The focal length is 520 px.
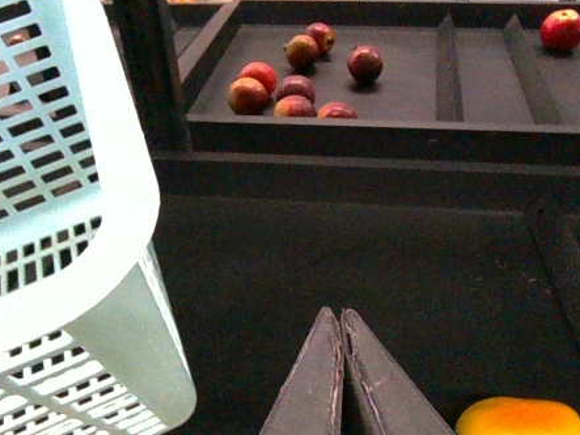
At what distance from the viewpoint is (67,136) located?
38.5cm

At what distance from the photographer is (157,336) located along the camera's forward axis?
0.714ft

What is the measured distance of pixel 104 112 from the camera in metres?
0.190

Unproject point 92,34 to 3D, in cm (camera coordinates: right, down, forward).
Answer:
(-8.6, -8.0, 22.6)

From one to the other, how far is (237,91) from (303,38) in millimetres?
294

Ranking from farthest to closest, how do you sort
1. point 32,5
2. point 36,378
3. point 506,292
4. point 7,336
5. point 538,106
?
point 538,106, point 506,292, point 32,5, point 36,378, point 7,336

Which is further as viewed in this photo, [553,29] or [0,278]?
[553,29]

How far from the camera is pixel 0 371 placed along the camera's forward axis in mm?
166

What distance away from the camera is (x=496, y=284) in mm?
669

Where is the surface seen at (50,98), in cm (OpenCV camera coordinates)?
(-16.7, -8.3, 36.3)

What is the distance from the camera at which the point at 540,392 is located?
541 millimetres

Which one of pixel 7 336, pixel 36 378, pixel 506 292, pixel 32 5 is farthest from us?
pixel 506 292

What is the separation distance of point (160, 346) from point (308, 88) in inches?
33.65

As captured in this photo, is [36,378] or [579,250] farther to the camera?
[579,250]

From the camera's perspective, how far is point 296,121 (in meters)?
0.885

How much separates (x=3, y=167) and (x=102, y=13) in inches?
7.34

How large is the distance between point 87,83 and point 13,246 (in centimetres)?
24.7

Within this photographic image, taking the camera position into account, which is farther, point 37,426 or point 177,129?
point 177,129

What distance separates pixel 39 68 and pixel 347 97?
818 mm

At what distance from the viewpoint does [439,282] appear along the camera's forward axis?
67.6 centimetres

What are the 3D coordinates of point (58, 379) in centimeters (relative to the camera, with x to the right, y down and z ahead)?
(-8.8, 6.1, 19.8)

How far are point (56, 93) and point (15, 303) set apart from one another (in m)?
0.262

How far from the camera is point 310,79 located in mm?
1170
